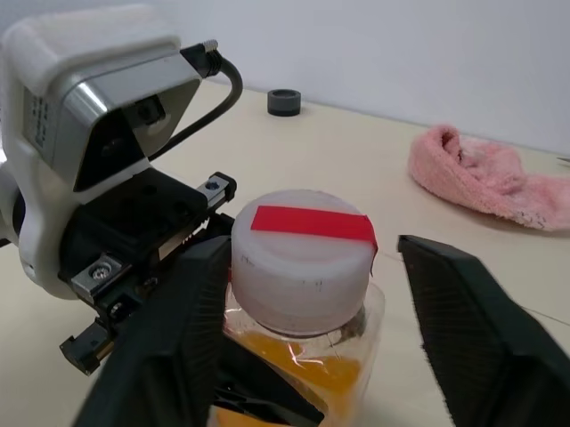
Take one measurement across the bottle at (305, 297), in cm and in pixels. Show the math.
Real span ≈ 6.4 cm
Opposite edges: (298, 389), (314, 191)
Apparent span = sqrt((314 - 298)^2 + (389 - 191)^2) = 199 px
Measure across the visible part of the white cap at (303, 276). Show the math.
Real span ≈ 4.4 cm
Opposite edges: (303, 190), (303, 334)
Apparent span = 334 - 190 = 144 px
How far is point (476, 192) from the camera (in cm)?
34.6
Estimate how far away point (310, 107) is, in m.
0.661
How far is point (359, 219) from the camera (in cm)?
10.3
